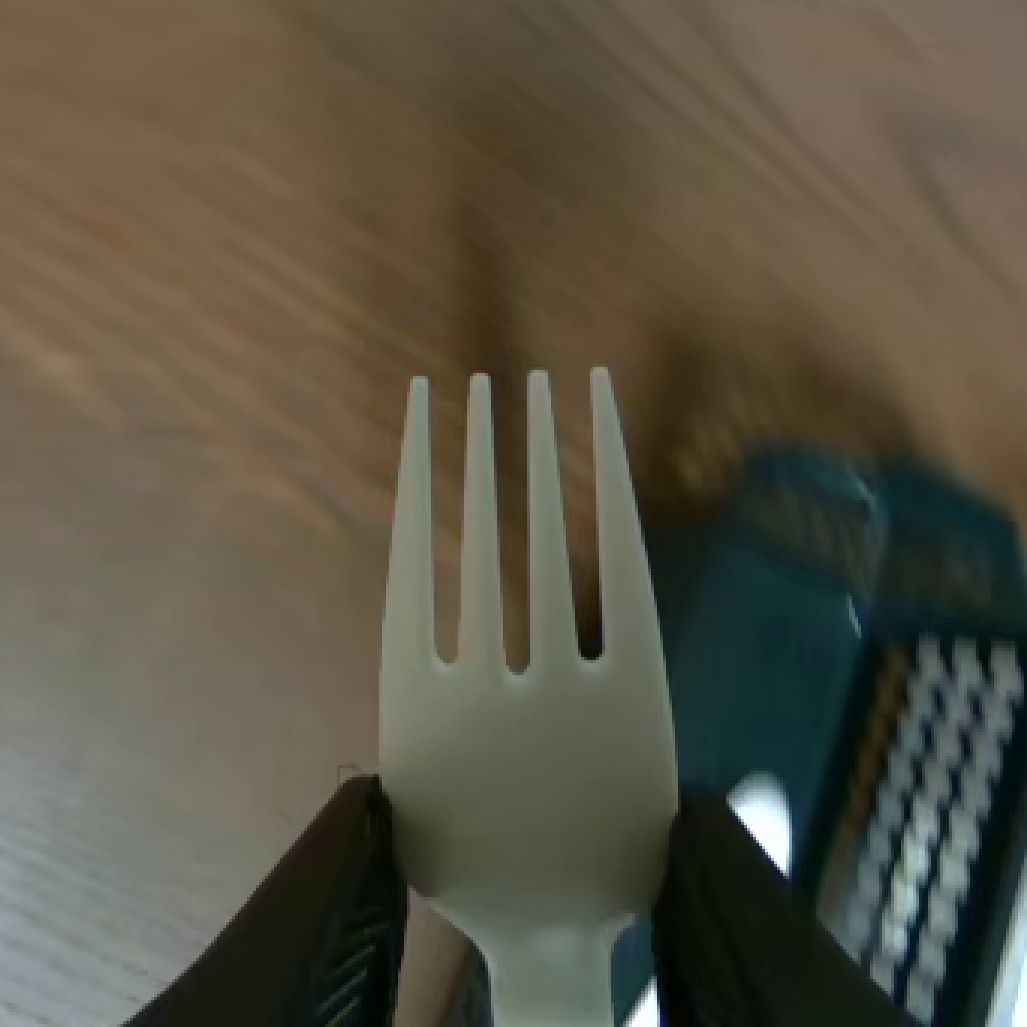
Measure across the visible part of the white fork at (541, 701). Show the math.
Actual size ≈ 2.7 cm
Endpoints: (381, 709), (667, 695)
Size in the image = √((667 - 381)² + (709 - 695)²) = 286 px
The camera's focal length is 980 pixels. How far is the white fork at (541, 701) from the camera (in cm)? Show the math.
Depth = focal length × actual size / size in the image = 980 × 2.7 / 286 = 9.3 cm
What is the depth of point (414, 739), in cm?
9.3
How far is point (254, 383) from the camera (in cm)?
30.4
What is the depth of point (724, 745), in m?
0.338
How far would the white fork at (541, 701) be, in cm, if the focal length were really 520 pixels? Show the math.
Depth = focal length × actual size / size in the image = 520 × 2.7 / 286 = 4.9 cm
